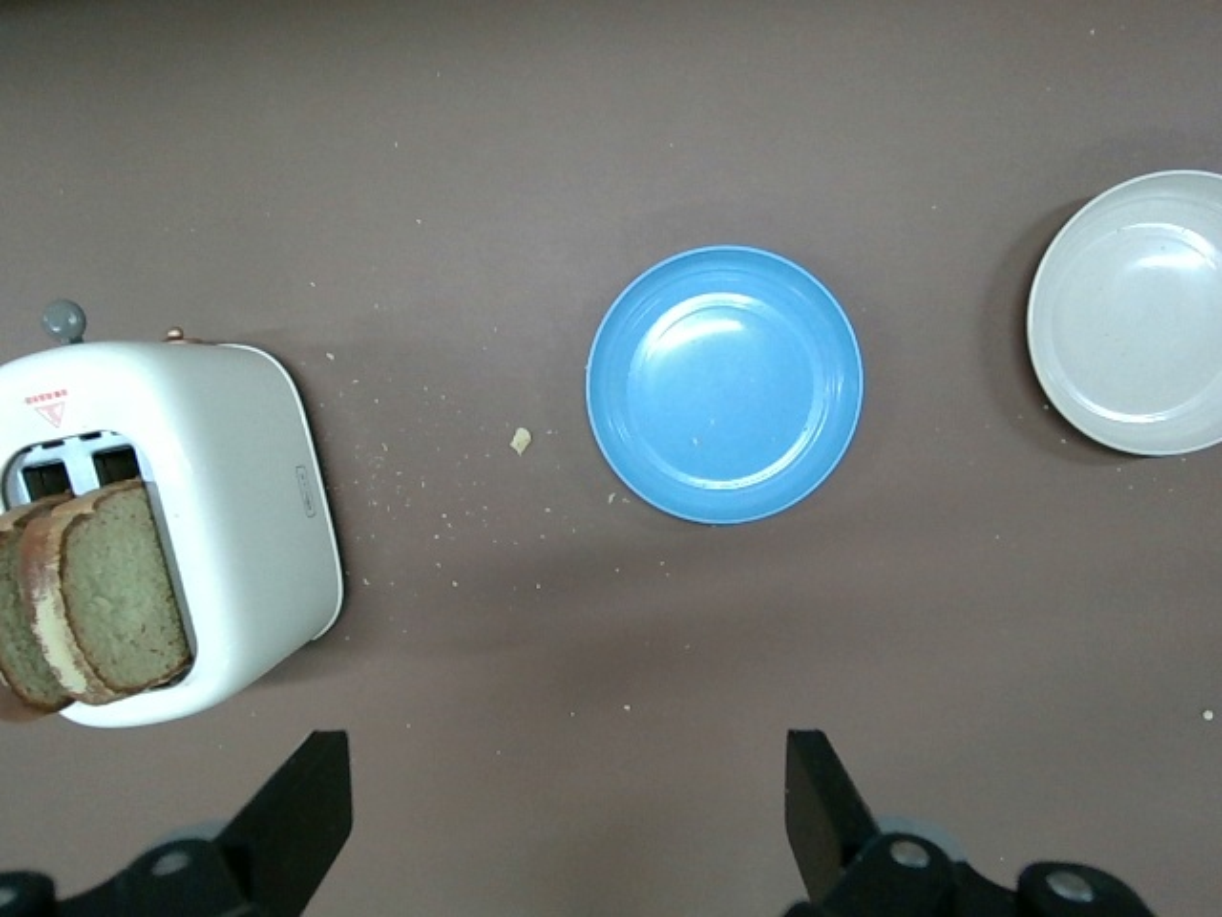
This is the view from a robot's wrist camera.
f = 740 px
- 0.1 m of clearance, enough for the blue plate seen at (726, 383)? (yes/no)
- No.
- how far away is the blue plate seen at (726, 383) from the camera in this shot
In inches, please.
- ~21.5 in.
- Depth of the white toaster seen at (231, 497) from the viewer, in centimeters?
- ~43.7 cm.
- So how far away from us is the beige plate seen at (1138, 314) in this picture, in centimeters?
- ~51.8 cm.
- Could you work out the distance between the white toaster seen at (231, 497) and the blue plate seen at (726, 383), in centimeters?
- ~33.8 cm.
